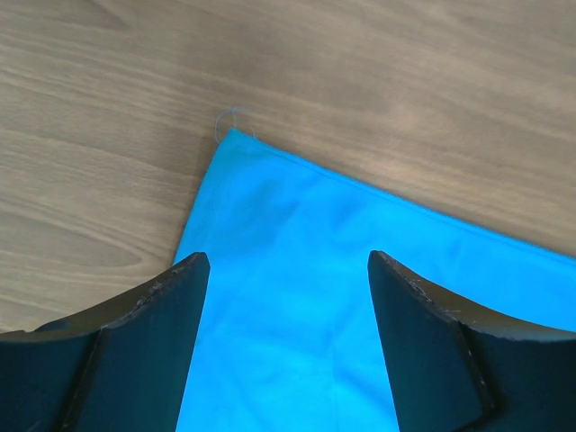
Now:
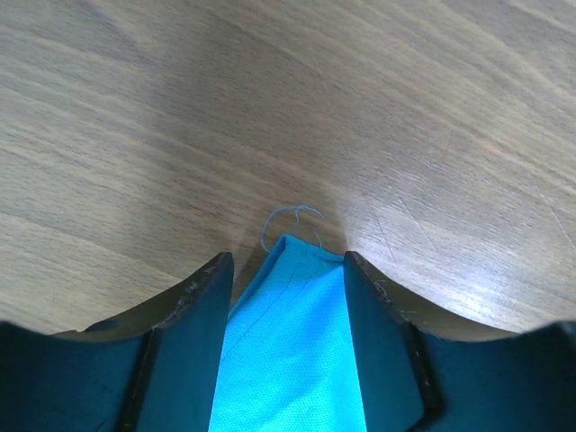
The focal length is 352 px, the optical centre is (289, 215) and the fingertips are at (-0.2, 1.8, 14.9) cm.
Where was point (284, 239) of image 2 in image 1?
[230, 133]
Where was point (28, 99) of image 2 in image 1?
[57, 60]
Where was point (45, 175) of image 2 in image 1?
[68, 107]
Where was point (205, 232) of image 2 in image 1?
[174, 131]
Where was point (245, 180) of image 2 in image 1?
[195, 92]
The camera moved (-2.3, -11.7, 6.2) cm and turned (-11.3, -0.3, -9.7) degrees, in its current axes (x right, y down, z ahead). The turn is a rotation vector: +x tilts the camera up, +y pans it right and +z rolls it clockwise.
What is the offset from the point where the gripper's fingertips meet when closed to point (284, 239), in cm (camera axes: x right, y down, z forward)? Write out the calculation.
Same point in image 1: (230, 133)
Lens distortion: small
With the camera's turn undone = (230, 133) rotated by (11.3, 0.3, 9.7) degrees = (250, 46)
Disparity in y = 46 − 239 = -193 px
Pixels from centre = 46 − 215 = -169 px
Depth = (focal length × move down − pixels from centre × move ahead) ÷ disparity = (352 × (-11.7) − (-169) × 6.2) ÷ (-193) = (-4118.4 − (-1047.8)) ÷ (-193) = -3070.6 ÷ (-193) = 15.9 cm
Right of the camera = (x − centre x) × depth ÷ focal length = (284 − 289) × 15.9 ÷ 352 = -0.2 cm
Down from the camera = (y − centre y) × depth ÷ focal length = (239 − 215) × 15.9 ÷ 352 = 1.1 cm
Offset = (right, down, depth) − fingertips = (-0.2, 1.1, 15.9) − (-0.2, 1.8, 14.9) = (0.0, -0.7, 1.0) cm
Between the fingers? maybe
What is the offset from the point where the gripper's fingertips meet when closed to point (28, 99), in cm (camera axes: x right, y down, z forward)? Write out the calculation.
Same point in image 1: (57, 60)
Lens distortion: small
With the camera's turn undone = (57, 60) rotated by (11.3, 0.3, 9.7) degrees = (69, -75)
Disparity in y = -75 − 99 = -174 px
Pixels from centre = -75 − 215 = -290 px
Depth = (focal length × move down − pixels from centre × move ahead) ÷ disparity = (352 × (-11.7) − (-290) × 6.2) ÷ (-174) = (-4118.4 − (-1798)) ÷ (-174) = -2320.4 ÷ (-174) = 13.3 cm
Right of the camera = (x − centre x) × depth ÷ focal length = (28 − 289) × 13.3 ÷ 352 = -9.9 cm
Down from the camera = (y − centre y) × depth ÷ focal length = (99 − 215) × 13.3 ÷ 352 = -4.4 cm
Offset = (right, down, depth) − fingertips = (-9.9, -4.4, 13.3) − (-0.2, 1.8, 14.9) = (-9.7, -6.2, -1.6) cm
Between the fingers? no
